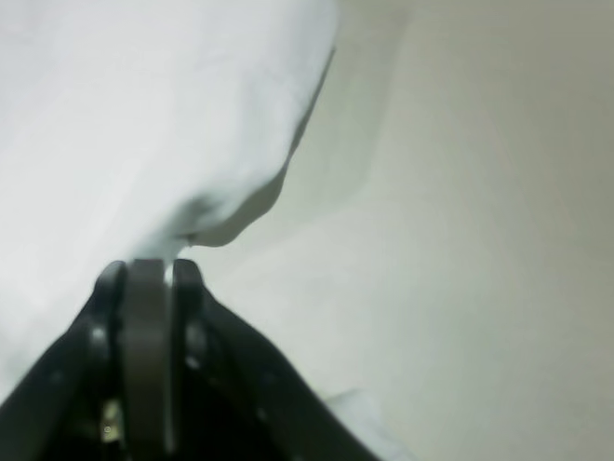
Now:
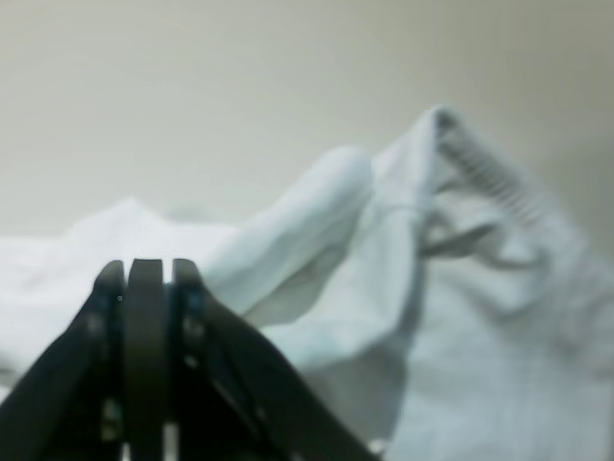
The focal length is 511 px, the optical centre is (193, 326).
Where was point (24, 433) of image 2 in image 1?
on the gripper
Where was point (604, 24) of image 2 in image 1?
out of view
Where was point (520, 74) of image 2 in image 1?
out of view
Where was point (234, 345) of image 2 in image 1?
on the gripper
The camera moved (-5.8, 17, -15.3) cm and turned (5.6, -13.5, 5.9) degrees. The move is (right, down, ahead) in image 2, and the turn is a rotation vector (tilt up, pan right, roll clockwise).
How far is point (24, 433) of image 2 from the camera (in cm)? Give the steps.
In image 1: it moves with the camera, so can't triangulate
Depth by eye ≈ 7.1 cm
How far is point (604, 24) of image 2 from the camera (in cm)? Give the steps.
In image 1: out of view, so can't triangulate
Depth by eye ≈ 22.9 cm
